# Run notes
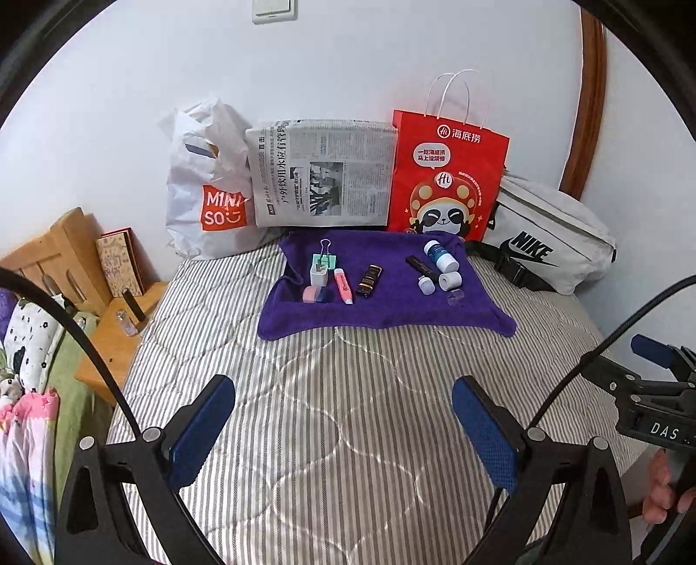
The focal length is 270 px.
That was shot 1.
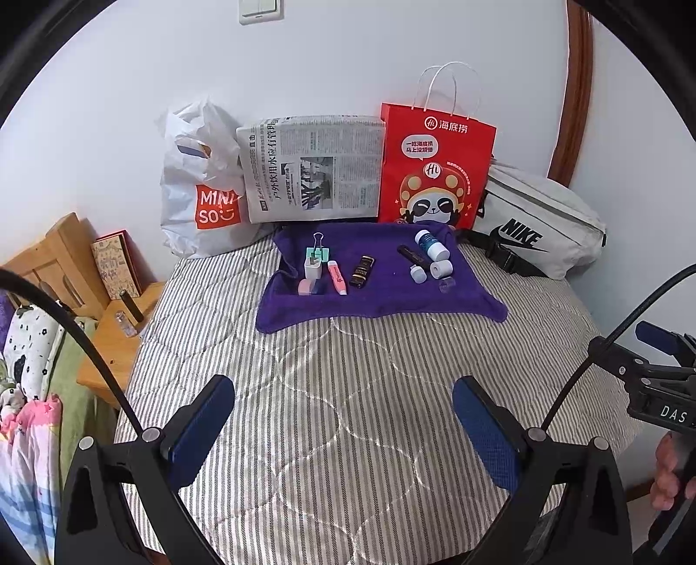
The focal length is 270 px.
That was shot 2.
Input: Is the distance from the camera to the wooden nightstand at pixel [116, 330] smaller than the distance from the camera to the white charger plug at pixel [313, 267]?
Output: Nope
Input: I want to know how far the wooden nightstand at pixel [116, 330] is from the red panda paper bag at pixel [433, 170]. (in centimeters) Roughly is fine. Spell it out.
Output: Eighty-nine centimetres
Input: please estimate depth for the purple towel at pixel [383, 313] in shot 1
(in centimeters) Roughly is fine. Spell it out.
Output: Thirty-seven centimetres
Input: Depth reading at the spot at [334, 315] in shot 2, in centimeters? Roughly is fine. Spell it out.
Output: Thirty-nine centimetres
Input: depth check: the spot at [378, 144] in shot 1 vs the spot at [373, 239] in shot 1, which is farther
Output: The spot at [373, 239] in shot 1
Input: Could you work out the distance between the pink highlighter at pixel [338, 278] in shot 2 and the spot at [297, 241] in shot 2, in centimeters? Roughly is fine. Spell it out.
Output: Thirteen centimetres
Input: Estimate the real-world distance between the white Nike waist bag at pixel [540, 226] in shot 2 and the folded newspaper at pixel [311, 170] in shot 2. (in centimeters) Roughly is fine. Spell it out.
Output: Forty-eight centimetres
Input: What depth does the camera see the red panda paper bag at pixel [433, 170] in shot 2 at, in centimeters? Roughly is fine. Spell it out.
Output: Forty-six centimetres
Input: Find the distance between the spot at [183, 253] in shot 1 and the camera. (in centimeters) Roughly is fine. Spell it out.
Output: Forty-seven centimetres
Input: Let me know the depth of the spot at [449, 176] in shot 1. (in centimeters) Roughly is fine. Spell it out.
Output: Forty-four centimetres
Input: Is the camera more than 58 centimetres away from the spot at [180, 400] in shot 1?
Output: Nope
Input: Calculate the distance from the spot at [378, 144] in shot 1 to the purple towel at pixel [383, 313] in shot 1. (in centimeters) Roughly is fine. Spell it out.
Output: Thirty centimetres
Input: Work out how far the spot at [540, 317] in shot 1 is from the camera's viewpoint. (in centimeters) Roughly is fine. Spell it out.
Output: Forty-one centimetres
